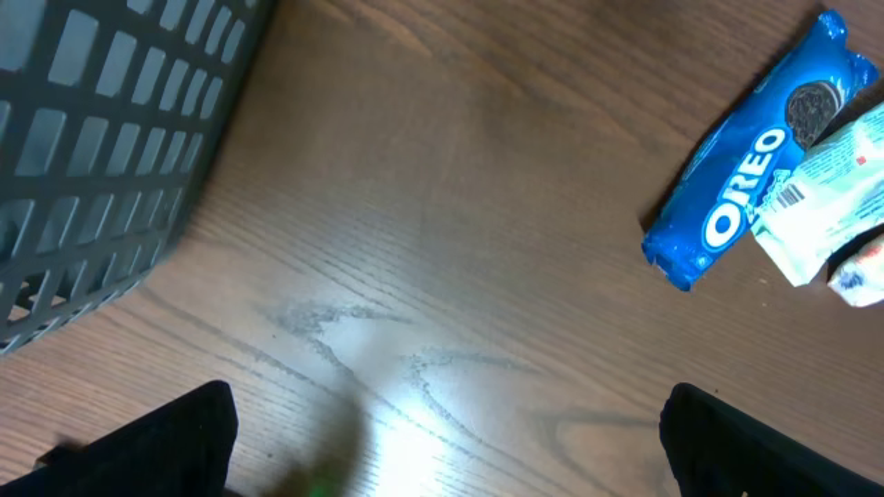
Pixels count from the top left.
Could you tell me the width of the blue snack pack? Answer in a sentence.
I'd say 5.3 cm.
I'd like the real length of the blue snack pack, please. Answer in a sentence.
My estimate is 18.0 cm.
